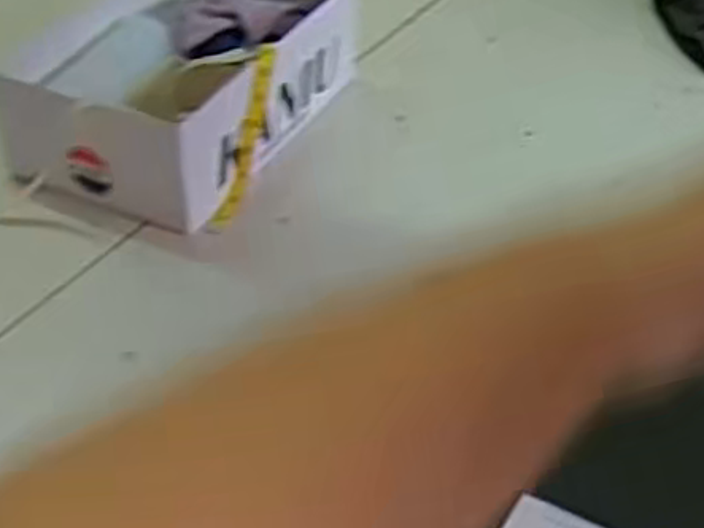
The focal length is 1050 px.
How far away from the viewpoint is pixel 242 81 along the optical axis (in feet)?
3.289

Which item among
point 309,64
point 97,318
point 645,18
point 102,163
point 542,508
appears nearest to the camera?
point 542,508

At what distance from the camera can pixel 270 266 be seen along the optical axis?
952mm

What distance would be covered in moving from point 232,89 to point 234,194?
0.109 meters

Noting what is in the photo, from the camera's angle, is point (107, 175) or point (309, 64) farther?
point (309, 64)

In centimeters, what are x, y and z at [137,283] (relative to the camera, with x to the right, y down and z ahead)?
(-19.5, 1.8, 94.2)

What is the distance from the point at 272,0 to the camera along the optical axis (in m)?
1.180

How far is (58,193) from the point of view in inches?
40.96

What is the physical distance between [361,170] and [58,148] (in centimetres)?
30.4

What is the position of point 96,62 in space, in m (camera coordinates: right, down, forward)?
(-0.288, -0.226, 1.161)

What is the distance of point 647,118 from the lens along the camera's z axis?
111.1cm

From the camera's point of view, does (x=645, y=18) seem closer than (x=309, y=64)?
No

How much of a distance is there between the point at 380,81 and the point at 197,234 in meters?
0.322

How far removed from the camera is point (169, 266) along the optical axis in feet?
3.157

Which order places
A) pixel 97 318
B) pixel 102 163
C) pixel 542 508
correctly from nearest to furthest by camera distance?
pixel 542 508 < pixel 97 318 < pixel 102 163

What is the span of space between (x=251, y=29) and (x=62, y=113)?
25.3 cm

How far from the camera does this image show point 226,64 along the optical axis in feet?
3.863

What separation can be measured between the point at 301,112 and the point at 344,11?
0.120 m

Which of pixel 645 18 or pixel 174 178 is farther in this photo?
pixel 645 18

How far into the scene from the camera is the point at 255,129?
3.398 ft

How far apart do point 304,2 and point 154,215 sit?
1.132 ft

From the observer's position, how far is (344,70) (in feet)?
3.873

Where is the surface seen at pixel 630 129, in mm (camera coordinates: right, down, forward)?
(288, -140, 1109)
